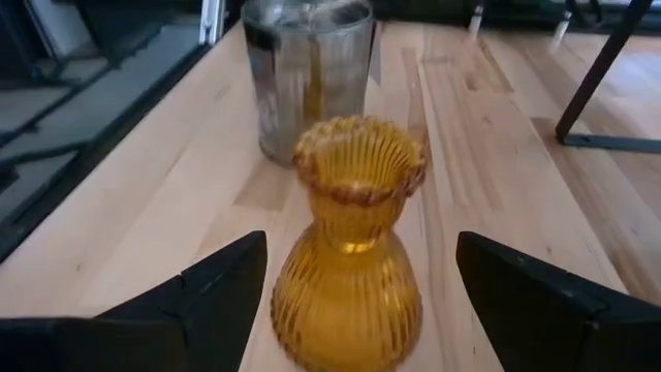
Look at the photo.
Find the distance between the holder located at (351, 259) and the camera.
Answer: 4 inches
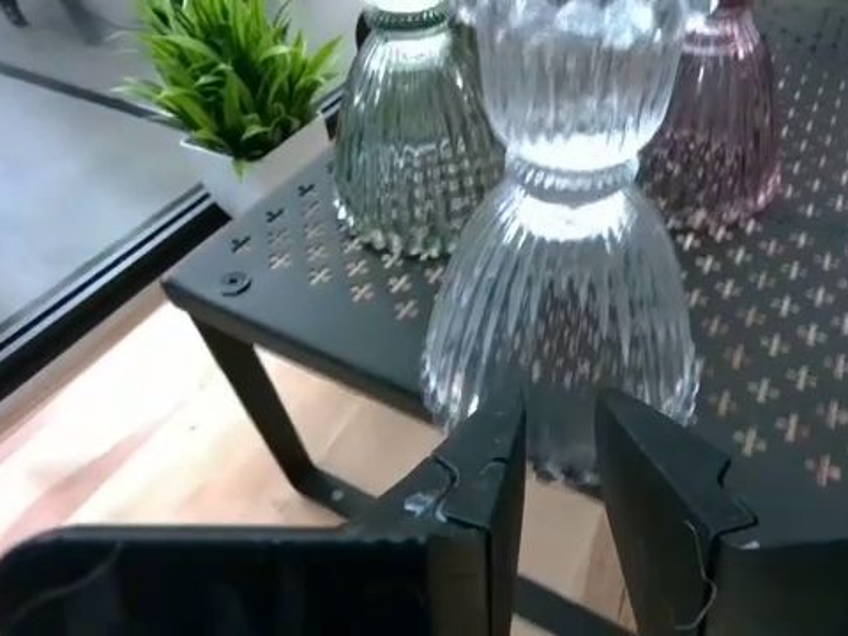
Find the distance between the green holder located at (408, 142) and the camera.
Answer: 6 inches
